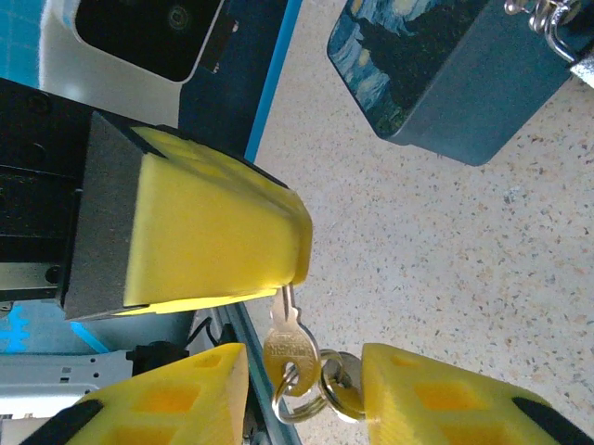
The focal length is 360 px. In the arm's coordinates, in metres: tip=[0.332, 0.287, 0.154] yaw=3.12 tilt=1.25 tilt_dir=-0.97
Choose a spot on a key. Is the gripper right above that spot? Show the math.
Key: at (290, 342)
Where the gripper would land: (303, 361)
Offset right in the image ≈ 0.007 m (measured parallel to the ground, though from here the point appears left of the landing spot)
Offset up in the image ≈ 0.004 m
Image right, in the arm's axes = (cos(yaw), sin(yaw)) = (cos(3.12), sin(3.12)) = (-1.000, 0.022)
Image up, in the arm's axes = (-sin(yaw), cos(yaw)) = (-0.022, -1.000)
Move = offset right × image right + offset up × image up = 0.007 × (-1.000, 0.022) + 0.004 × (-0.022, -1.000) = (-0.007, -0.004) m
Goal = tip + move = (0.332, 0.287) + (-0.007, -0.004) = (0.325, 0.283) m
Length of the move = √((-0.007)² + (-0.004)²) = 0.008 m
Lined up (within 0.02 m)? 0.008 < 0.02, so yes
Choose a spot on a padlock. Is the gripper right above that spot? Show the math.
Padlock: at (560, 37)
Where the gripper would land: (303, 361)
Offset right in the image ≈ 0.046 m
Offset up in the image ≈ 0.132 m
Image right, in the arm's axes = (cos(yaw), sin(yaw)) = (cos(3.12), sin(3.12)) = (-1.000, 0.022)
Image up, in the arm's axes = (-sin(yaw), cos(yaw)) = (-0.022, -1.000)
Move = offset right × image right + offset up × image up = 0.046 × (-1.000, 0.022) + 0.132 × (-0.022, -1.000) = (-0.049, -0.131) m
Goal = tip + move = (0.332, 0.287) + (-0.049, -0.131) = (0.283, 0.156) m
Length of the move = √((-0.049)² + (-0.131)²) = 0.140 m
Lined up (within 0.02 m)? 0.140 ≥ 0.02, so no
